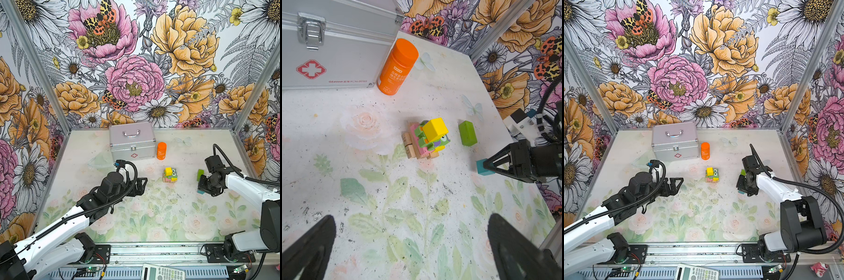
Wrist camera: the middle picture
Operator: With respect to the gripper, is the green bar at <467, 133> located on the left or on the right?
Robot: Right.
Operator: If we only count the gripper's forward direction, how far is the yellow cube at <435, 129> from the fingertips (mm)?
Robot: 190 millimeters.
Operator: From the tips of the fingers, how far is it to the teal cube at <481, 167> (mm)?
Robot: 345 millimeters.
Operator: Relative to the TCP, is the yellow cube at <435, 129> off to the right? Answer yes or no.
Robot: Yes.
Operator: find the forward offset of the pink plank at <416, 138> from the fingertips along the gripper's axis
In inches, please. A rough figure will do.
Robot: 9 inches.
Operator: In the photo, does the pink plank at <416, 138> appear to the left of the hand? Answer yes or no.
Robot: No.
